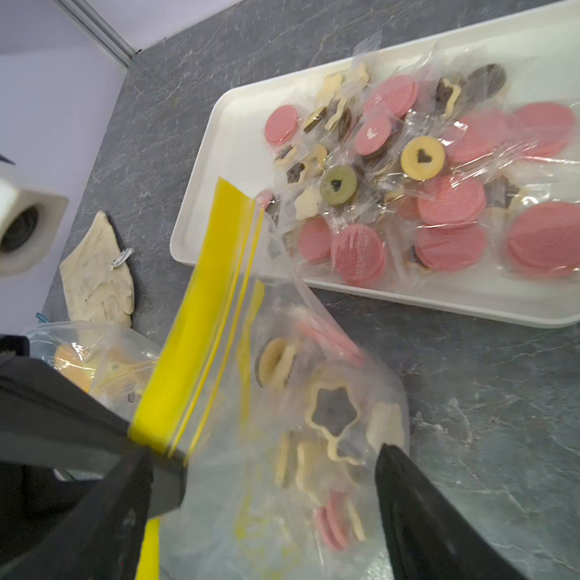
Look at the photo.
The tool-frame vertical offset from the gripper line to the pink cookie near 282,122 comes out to 0.07 meters up.
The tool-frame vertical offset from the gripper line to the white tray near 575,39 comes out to 0.13 meters up.
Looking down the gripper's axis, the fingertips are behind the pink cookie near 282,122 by 0.35 meters.
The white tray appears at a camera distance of 0.24 meters.
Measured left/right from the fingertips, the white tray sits 0.23 meters right.
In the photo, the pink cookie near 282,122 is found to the right of the gripper.
